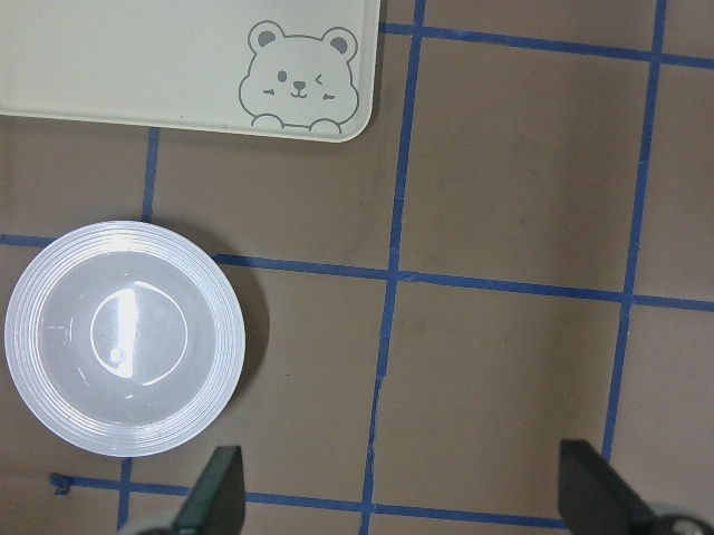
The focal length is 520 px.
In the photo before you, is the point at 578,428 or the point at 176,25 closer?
the point at 176,25

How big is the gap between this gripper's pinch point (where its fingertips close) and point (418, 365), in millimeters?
366

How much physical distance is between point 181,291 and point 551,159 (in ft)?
1.25

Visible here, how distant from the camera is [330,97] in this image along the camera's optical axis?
0.50m

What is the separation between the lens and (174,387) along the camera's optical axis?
1.649ft

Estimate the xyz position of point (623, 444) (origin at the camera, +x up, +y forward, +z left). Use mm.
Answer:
(-181, 529, -269)

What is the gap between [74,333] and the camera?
1.631 feet

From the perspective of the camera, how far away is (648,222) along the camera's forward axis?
516 millimetres

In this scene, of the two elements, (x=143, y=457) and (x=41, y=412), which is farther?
(x=143, y=457)

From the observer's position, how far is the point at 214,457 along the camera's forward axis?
139 millimetres

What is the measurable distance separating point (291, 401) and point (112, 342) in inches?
7.25

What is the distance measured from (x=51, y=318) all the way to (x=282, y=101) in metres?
0.30

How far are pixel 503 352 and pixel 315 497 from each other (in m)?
0.24

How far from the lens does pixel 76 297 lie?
491 millimetres

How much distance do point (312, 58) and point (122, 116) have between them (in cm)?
19.2

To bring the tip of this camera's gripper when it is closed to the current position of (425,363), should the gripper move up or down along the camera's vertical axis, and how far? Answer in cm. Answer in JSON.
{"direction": "down", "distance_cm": 3.9}

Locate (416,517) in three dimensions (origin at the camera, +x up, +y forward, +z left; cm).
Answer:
(-25.6, 52.9, -5.8)

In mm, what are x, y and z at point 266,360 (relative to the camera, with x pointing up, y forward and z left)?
(-93, 518, 93)

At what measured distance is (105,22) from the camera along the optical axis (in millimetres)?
494

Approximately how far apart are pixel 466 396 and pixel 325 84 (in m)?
0.34

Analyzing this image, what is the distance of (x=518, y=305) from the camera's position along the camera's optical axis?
51.9 centimetres

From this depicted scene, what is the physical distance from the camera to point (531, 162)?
511 mm

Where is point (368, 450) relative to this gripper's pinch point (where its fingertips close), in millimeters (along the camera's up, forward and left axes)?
(-128, 364, 2)

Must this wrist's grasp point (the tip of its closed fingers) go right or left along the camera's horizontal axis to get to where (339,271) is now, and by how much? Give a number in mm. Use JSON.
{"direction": "left", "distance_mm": 31}
